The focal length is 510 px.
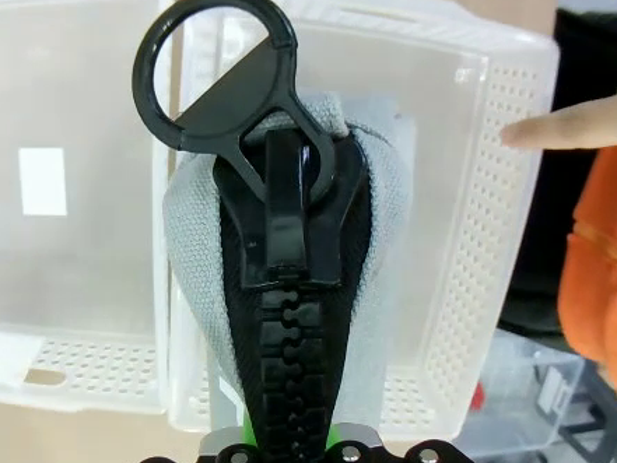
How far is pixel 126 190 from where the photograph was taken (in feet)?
1.12

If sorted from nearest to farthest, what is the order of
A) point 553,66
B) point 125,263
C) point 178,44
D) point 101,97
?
point 553,66, point 178,44, point 101,97, point 125,263

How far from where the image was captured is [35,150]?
32.5 cm

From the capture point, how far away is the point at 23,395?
0.31 m

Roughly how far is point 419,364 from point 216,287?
1.099 ft

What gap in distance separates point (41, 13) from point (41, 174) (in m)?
0.12

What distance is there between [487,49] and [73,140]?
0.29m

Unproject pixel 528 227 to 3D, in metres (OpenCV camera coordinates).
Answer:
(0.224, -0.006, 0.487)

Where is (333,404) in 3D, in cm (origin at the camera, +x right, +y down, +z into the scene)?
(0.6, 3.7, 10.5)

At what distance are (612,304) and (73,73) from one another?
1.530ft

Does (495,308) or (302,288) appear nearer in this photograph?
(302,288)

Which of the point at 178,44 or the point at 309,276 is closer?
the point at 309,276

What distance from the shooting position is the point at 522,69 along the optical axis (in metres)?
0.29

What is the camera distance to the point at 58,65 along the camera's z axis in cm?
30.9

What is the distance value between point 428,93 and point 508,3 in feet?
0.31

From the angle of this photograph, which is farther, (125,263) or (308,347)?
(125,263)

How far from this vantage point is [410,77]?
13.21 inches

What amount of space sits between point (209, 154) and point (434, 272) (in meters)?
0.31

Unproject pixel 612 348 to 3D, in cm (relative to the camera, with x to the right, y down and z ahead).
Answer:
(27.7, 10.3, 39.7)

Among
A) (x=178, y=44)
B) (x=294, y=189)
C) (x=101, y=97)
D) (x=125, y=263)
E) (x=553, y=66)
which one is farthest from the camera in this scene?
(x=125, y=263)

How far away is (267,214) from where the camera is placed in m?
0.10

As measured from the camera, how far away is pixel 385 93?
1.108ft

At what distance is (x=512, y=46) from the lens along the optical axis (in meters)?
0.28
